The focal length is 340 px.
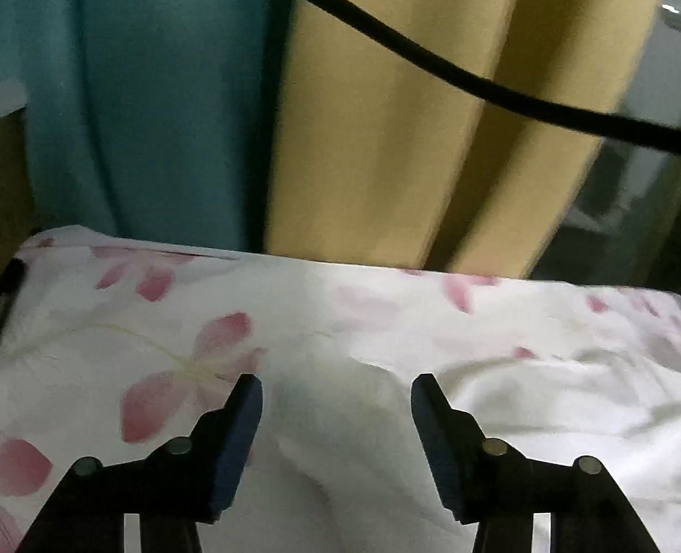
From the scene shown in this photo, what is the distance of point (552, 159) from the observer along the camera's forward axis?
0.697ft

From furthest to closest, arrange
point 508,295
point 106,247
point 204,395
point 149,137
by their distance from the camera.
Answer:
point 508,295, point 106,247, point 149,137, point 204,395

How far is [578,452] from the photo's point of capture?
16.5 centimetres

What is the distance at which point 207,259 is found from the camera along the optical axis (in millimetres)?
248

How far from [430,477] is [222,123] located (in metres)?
0.25

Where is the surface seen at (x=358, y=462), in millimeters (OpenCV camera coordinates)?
(9, 93, 153)

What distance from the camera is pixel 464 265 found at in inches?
11.63

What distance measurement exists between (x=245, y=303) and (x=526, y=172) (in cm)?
22.8

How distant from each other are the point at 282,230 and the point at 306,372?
11.3cm

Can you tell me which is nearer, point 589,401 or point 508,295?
point 589,401

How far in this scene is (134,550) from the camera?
0.09 metres

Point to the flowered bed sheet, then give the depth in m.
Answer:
(165, 327), 0.193 m

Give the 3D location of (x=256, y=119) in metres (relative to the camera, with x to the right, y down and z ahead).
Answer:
(-0.057, -0.108, 0.211)

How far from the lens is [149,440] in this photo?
136 mm

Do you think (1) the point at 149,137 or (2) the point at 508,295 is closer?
(1) the point at 149,137

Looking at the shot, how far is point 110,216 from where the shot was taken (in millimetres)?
226

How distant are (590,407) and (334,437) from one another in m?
0.20

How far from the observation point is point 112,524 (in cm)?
4.7
